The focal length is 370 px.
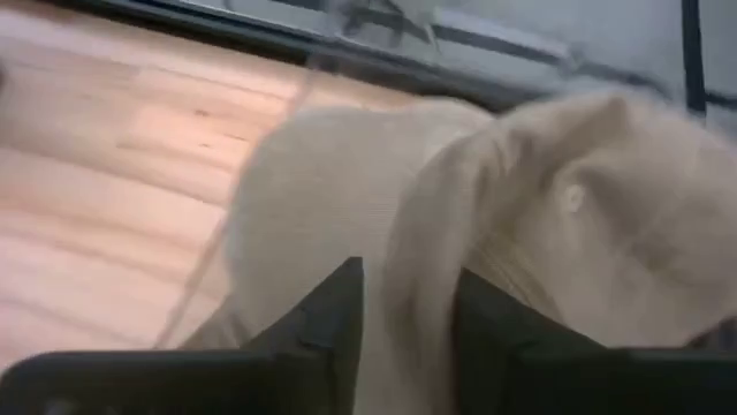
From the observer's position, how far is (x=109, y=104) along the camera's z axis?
0.281 metres

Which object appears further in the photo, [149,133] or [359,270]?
[149,133]

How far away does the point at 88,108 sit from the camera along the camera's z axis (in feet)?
0.916

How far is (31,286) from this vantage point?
22.7 cm

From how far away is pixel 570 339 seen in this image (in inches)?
2.46

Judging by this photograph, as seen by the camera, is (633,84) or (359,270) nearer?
(359,270)

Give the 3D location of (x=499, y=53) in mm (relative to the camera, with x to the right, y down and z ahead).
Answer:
(107, -126, 302)

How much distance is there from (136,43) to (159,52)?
0.024 m

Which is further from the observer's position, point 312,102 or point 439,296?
point 312,102

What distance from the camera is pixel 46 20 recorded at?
0.314 meters

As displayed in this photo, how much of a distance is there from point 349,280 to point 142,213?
0.217 meters

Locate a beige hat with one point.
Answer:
[519,219]

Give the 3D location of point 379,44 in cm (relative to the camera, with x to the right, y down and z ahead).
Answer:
(1.0, -12.9, 29.2)

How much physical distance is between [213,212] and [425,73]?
0.185 m

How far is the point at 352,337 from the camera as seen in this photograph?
77mm

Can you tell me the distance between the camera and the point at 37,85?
286mm

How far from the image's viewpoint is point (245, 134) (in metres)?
0.273

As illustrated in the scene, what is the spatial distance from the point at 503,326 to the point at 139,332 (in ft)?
0.736
